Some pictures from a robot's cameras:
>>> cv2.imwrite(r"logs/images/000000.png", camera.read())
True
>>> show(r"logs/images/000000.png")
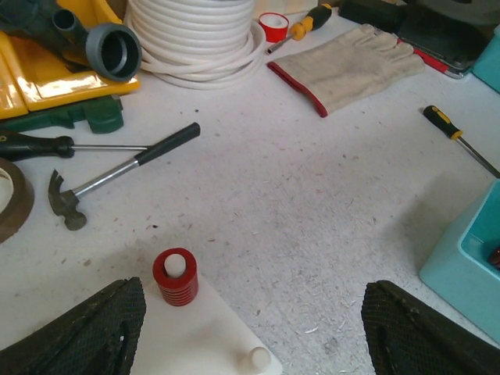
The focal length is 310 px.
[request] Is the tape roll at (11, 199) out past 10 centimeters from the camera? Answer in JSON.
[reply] {"value": true}
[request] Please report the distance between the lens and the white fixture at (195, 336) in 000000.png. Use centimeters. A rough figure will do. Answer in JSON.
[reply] {"value_cm": 23}
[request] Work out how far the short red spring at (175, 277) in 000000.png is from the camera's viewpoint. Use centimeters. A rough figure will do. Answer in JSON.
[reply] {"value_cm": 20}
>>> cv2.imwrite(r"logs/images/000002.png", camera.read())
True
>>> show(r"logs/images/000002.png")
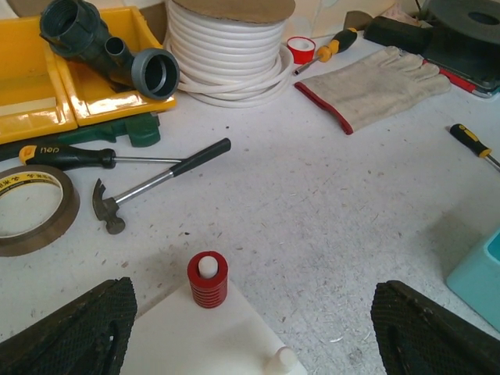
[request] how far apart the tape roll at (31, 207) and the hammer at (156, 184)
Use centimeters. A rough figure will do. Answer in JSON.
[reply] {"value_cm": 13}
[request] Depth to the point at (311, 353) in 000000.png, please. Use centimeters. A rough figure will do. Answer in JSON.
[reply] {"value_cm": 25}
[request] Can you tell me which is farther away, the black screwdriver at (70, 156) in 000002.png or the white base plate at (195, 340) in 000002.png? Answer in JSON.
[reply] {"value": "black screwdriver"}
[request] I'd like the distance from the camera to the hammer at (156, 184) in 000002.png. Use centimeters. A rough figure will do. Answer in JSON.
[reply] {"value_cm": 34}
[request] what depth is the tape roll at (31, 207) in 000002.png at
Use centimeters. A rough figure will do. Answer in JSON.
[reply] {"value_cm": 31}
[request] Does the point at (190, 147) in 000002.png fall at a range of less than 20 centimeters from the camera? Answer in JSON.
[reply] {"value": false}
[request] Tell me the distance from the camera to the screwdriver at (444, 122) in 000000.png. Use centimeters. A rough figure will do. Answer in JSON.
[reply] {"value_cm": 42}
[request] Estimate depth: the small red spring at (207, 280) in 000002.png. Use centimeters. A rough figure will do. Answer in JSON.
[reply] {"value_cm": 22}
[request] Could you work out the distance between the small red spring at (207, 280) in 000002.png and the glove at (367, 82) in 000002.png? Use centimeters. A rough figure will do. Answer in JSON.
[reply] {"value_cm": 41}
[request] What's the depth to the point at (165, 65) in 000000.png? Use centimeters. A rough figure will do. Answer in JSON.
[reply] {"value_cm": 41}
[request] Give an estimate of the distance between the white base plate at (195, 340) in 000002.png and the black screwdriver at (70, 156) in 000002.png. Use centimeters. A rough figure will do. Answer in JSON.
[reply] {"value_cm": 24}
